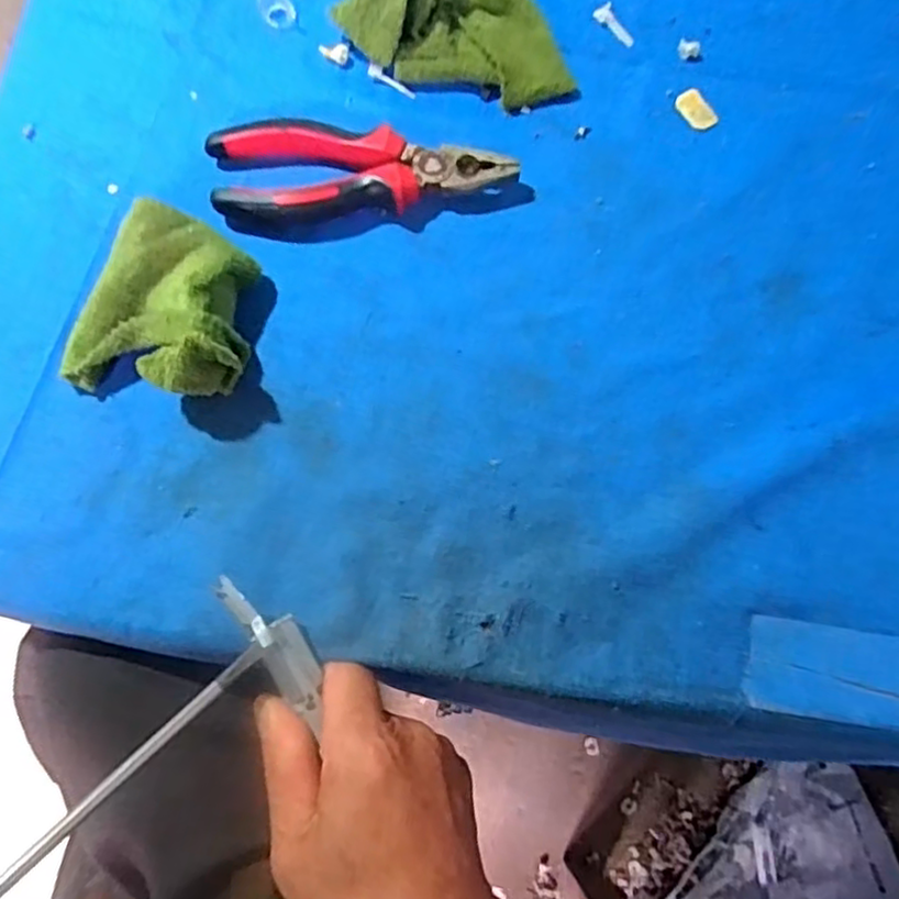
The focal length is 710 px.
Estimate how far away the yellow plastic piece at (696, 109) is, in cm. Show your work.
Edge pixels: (681, 92), (710, 129)
True span parallel to the image plane ≈ 2.7 cm
Span in the image = √((710 − 681)² + (129 − 92)²) = 47 px
Depth = focal length × true span / span in the image = 710 × 2.7 / 47 = 40.8 cm
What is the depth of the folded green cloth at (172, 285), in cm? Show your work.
Edge pixels: (176, 209), (90, 393)
True span parallel to the image plane ≈ 9.9 cm
Span in the image = √((176 − 90)² + (393 − 209)²) = 203 px
Depth = focal length × true span / span in the image = 710 × 9.9 / 203 = 34.6 cm
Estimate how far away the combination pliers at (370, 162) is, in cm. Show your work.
Edge pixels: (220, 166), (520, 166)
True span parallel to the image plane ≈ 16.1 cm
Span in the image = 520 − 220 = 300 px
Depth = focal length × true span / span in the image = 710 × 16.1 / 300 = 38.1 cm
